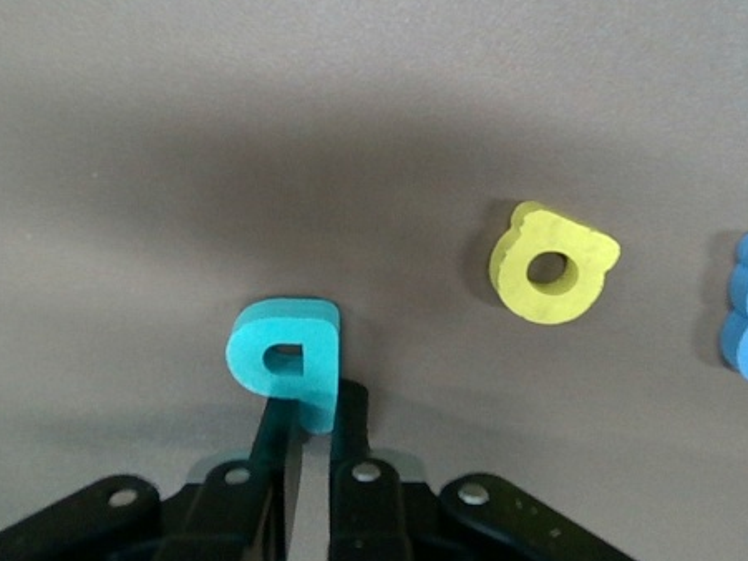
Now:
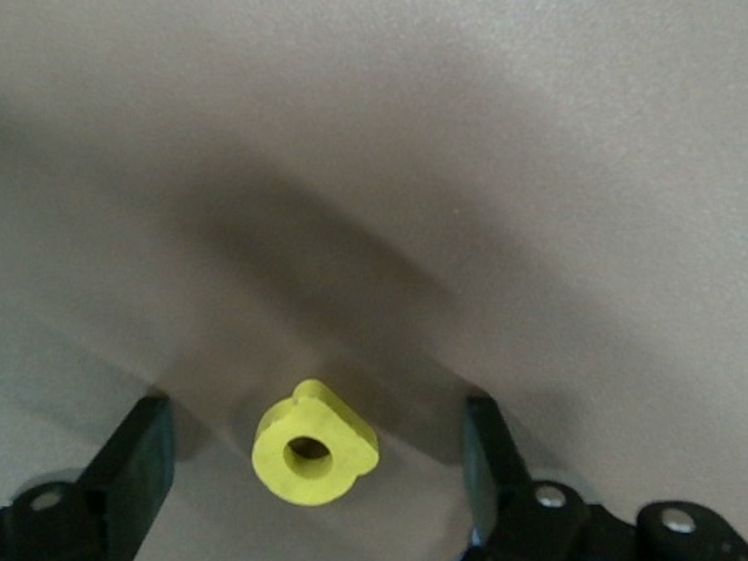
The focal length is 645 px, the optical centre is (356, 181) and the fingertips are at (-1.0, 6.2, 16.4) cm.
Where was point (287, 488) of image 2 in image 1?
[543, 312]
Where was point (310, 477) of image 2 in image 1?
[561, 292]
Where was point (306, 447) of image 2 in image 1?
[541, 270]
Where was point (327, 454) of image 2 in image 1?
[566, 266]
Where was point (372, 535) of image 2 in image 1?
[635, 334]
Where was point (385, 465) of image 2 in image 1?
[624, 257]
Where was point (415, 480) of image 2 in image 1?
[653, 265]
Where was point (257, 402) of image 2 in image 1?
[481, 244]
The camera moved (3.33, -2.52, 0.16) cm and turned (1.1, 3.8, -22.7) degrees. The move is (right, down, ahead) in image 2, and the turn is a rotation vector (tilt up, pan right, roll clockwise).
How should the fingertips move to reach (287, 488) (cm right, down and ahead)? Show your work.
Match in image 1: (543, 312)
Lens distortion: small
Without the rotation = (543, 312) rotated by (-1.1, -3.8, 22.7) degrees = (433, 376)
Shift in x = 433 - 287 = 146 px
Pixels from centre = 433 - 356 = 77 px
Depth = (focal length * move right - pixels from centre * move ahead) / shift = (645 * 3.33 - 77 * 0.16) / 146 = (2147.85 - 12.32) / 146 = 2135.53 / 146 = 14.6 cm
Right of the camera = (x - centre x) * depth / focal length = (287 - 356) * 14.6 / 645 = -1.6 cm
Down from the camera = (y - centre y) * depth / focal length = (488 - 181) * 14.6 / 645 = 6.9 cm
Offset = (right, down, depth) - fingertips = (-1.6, 6.9, 14.6) - (-1.0, 6.2, 16.4) = (-0.6, 0.7, -1.8) cm
If I closed now, would that point be between the fingertips? yes
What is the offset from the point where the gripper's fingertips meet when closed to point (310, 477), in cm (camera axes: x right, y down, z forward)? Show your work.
Match in image 1: (561, 292)
Lens distortion: small
Without the rotation = (561, 292) rotated by (-1.1, -3.8, 22.7) degrees = (457, 364)
Shift in x = 457 - 310 = 147 px
Pixels from centre = 457 - 356 = 101 px
Depth = (focal length * move right - pixels from centre * move ahead) / shift = (645 * 3.33 - 101 * 0.16) / 147 = (2147.85 - 16.16) / 147 = 2131.69 / 147 = 14.5 cm
Right of the camera = (x - centre x) * depth / focal length = (310 - 356) * 14.5 / 645 = -1.0 cm
Down from the camera = (y - centre y) * depth / focal length = (477 - 181) * 14.5 / 645 = 6.7 cm
Offset = (right, down, depth) - fingertips = (-1.0, 6.7, 14.5) - (-1.0, 6.2, 16.4) = (0.0, 0.5, -1.9) cm
If I closed now, would that point be between the fingertips? yes
